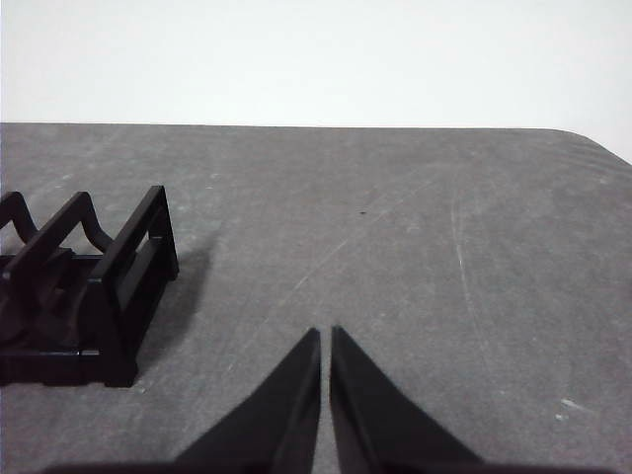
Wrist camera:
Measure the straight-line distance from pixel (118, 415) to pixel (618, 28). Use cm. ~77.9cm
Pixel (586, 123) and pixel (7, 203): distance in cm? ~77.6cm
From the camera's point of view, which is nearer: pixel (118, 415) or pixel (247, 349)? pixel (118, 415)
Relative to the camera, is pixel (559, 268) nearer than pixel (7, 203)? nope
